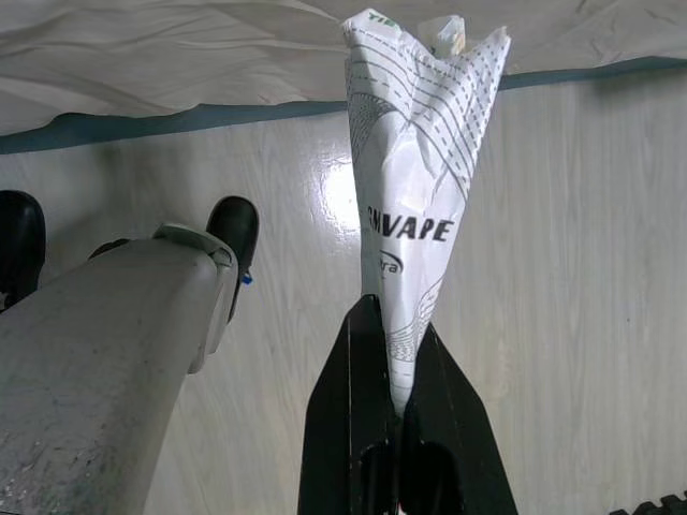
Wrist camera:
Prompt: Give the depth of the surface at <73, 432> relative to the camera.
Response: 11.0 centimetres.

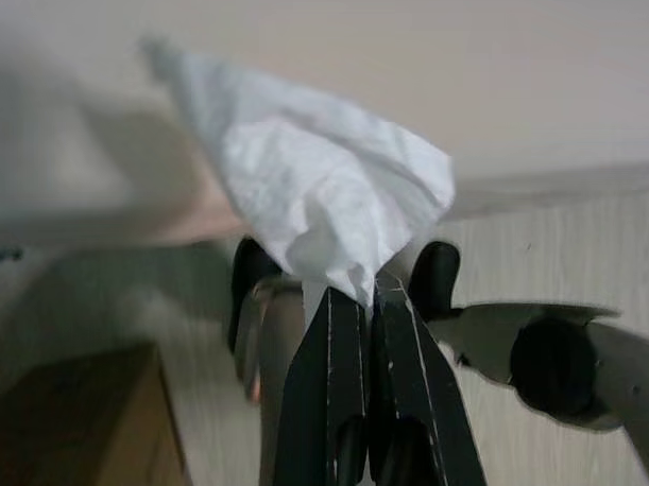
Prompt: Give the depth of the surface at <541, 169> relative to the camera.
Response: 25.4 centimetres.

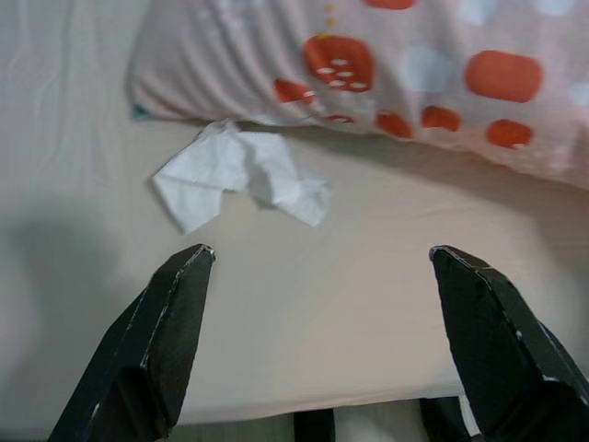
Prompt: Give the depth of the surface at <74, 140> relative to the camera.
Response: 33.0 centimetres.

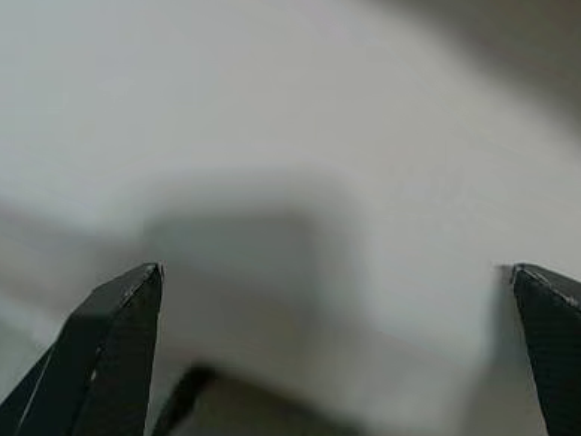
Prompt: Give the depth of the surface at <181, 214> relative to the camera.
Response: 12.6 centimetres.

